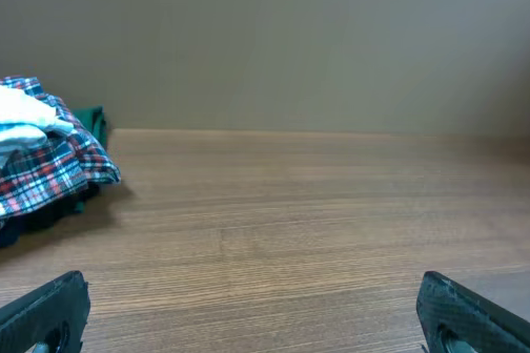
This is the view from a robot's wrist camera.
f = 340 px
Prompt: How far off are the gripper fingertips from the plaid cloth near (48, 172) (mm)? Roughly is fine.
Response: 300

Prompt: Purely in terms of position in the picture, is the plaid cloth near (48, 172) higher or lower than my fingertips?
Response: higher

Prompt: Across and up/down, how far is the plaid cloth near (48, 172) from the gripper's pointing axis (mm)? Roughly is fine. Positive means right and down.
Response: -196, 73

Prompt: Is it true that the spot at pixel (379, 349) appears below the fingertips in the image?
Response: yes

